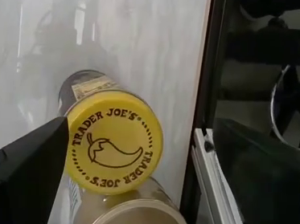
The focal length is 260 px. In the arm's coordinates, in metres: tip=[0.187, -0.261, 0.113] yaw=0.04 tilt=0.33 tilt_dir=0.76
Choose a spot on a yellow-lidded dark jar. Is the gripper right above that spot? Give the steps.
Yellow-lidded dark jar: at (112, 137)
Spot straight below the gripper: (138, 125)
Error right in the picture ≈ -0.012 m
Error up in the picture ≈ -0.005 m
Picture right, in the arm's axes = (cos(yaw), sin(yaw)) = (cos(0.04), sin(0.04)) = (0.999, 0.040)
Picture up, in the arm's axes = (-sin(yaw), cos(yaw)) = (-0.040, 0.999)
Move = error right · picture right + error up · picture up = -0.012 · (0.999, 0.040) + (-0.005) · (-0.040, 0.999) = (-0.012, -0.005) m
Goal = tip + move = (0.187, -0.261) + (-0.012, -0.005) = (0.175, -0.266) m
Distance to move = √((-0.012)² + (-0.005)²) = 0.013 m
Lined up (within 0.02 m)? 0.013 < 0.02, so yes
